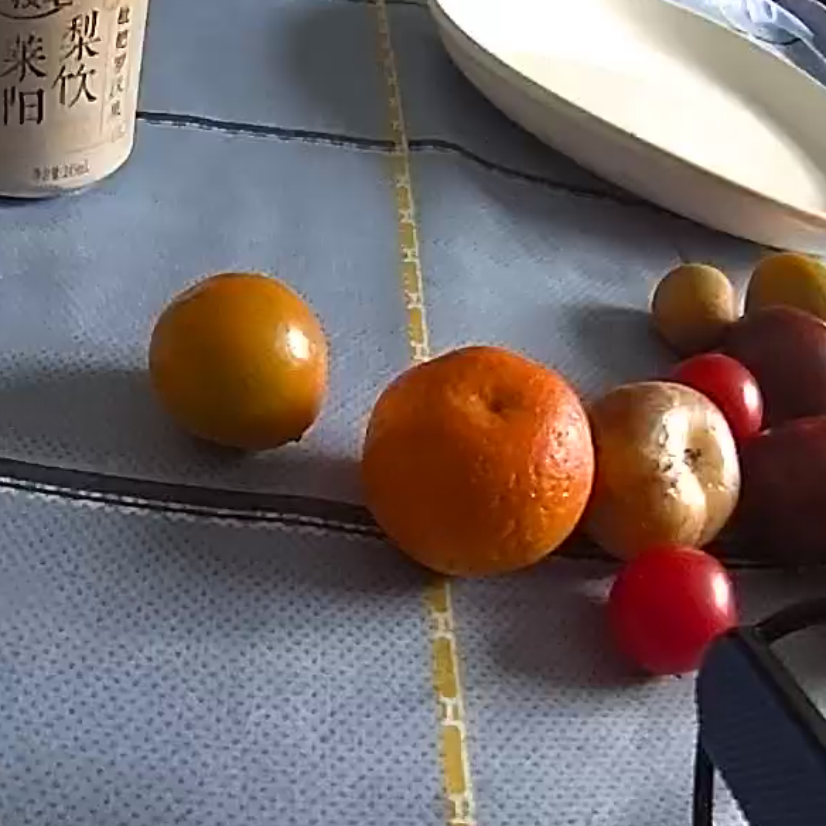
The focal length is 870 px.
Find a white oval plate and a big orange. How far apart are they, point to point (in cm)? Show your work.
White oval plate: pixel (672, 105), depth ≈ 40.2 cm
Big orange: pixel (475, 450), depth ≈ 15.7 cm
Offset in the image plane ≈ 21.3 cm
Depth offset = 40.2 − 15.7 = 24.5 cm
Straight-line distance = √(offset in the image plane² + depth offset²) = √(21.3² + 24.5²) = 32.5 cm
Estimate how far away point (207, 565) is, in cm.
16.8
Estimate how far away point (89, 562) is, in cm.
16.3
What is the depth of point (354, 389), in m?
0.213
